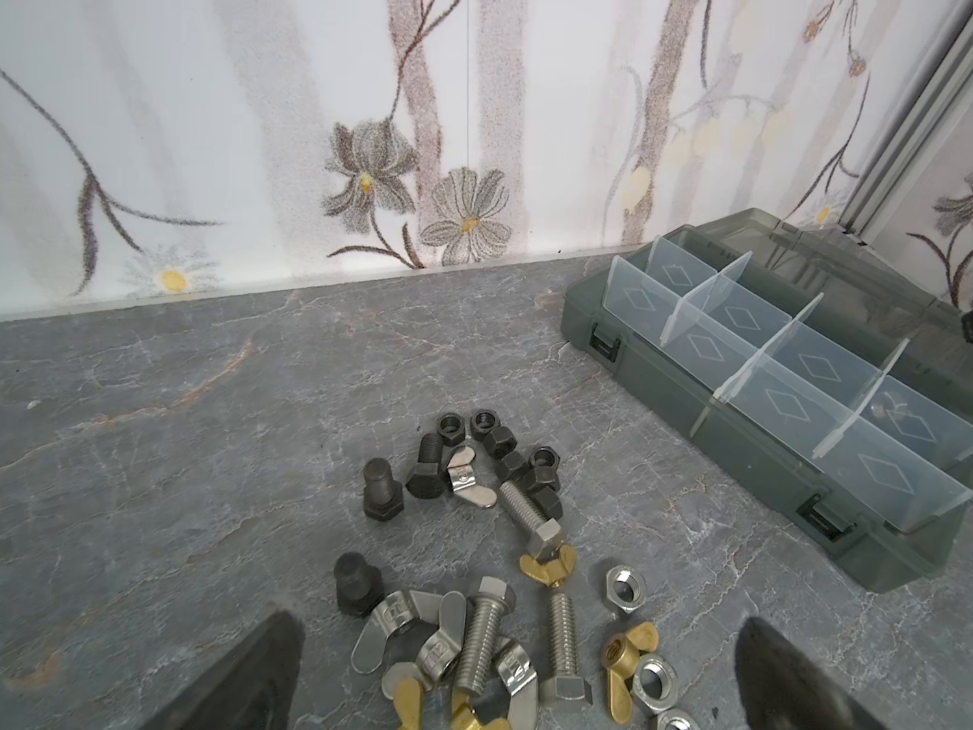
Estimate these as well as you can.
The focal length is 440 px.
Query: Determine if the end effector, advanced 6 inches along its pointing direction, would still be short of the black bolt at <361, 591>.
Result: Nope.
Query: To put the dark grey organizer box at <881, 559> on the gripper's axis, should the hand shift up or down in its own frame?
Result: down
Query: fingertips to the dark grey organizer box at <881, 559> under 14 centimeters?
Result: Nope.
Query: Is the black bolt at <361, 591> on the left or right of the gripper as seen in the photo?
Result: left
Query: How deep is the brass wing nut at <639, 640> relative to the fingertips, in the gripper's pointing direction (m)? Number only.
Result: 0.093
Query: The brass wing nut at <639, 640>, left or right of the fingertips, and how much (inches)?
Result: right 2.7
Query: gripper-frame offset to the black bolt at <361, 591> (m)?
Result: left 0.080, down 0.107 and forward 0.099
